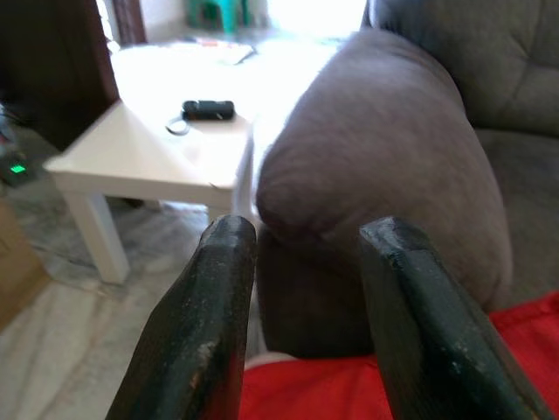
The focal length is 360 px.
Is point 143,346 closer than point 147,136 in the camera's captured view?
Yes

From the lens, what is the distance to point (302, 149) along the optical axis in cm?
32.9

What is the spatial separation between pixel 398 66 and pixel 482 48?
0.784 feet

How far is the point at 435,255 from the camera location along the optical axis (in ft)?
0.246

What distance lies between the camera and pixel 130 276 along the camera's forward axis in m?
0.868

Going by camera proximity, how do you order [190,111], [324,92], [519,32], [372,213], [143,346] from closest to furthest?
[143,346], [372,213], [324,92], [519,32], [190,111]

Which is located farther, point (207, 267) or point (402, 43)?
point (402, 43)

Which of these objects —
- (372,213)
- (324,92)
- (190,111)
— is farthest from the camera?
(190,111)

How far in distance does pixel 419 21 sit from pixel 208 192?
50.6 centimetres

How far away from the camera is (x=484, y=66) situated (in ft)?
2.135

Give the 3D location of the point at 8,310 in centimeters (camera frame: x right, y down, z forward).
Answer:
(-58.9, 21.6, 75.3)

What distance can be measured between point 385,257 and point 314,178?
23.2 cm

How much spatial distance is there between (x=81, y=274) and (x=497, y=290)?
882 mm

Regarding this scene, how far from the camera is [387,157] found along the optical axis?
12.33 inches

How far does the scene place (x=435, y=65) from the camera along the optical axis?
63.5 cm

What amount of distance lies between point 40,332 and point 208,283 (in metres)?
0.892

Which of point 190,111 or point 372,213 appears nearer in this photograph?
point 372,213

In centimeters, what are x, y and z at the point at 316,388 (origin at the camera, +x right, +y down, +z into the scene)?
(2.8, 15.1, 29.7)

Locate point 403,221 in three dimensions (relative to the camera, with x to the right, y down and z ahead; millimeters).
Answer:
(33, 3, 95)

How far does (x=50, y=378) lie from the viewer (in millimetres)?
685

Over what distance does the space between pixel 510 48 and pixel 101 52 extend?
83.3cm

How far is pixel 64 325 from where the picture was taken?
77.0 cm

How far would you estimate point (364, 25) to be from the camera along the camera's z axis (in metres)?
0.801
